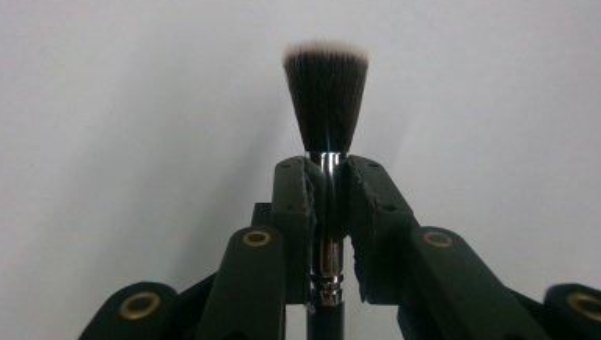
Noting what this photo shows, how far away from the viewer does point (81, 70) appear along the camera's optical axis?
0.179 meters

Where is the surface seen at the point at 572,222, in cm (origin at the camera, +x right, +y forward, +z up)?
(13.7, 17.1, -2.6)

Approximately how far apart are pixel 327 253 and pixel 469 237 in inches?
4.28

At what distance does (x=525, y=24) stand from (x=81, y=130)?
25.2 centimetres

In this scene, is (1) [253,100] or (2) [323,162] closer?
(2) [323,162]

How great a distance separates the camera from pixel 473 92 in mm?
184

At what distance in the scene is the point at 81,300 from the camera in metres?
0.154

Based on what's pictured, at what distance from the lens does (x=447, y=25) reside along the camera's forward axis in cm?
19.3

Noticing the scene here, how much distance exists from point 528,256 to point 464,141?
2.52 inches

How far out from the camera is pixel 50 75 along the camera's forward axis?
17.7cm

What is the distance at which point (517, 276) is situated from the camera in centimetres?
16.5

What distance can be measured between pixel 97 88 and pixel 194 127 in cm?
5.7

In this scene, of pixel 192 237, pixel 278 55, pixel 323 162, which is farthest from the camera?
pixel 278 55

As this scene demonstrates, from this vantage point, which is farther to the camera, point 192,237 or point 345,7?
point 345,7

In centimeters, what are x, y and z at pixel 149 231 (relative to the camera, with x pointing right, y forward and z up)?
(-7.3, 16.2, -3.0)

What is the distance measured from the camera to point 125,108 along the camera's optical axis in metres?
0.175

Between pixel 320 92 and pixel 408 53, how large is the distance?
129 millimetres

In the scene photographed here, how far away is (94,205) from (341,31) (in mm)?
158

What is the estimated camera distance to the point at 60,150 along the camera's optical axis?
0.554 feet

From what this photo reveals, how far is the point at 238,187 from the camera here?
16.8 cm

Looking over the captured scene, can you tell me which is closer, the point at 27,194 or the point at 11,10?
the point at 27,194

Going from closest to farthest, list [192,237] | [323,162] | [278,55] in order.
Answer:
[323,162] < [192,237] < [278,55]

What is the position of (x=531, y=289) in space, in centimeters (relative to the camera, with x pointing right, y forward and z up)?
(11.1, 16.4, -5.7)
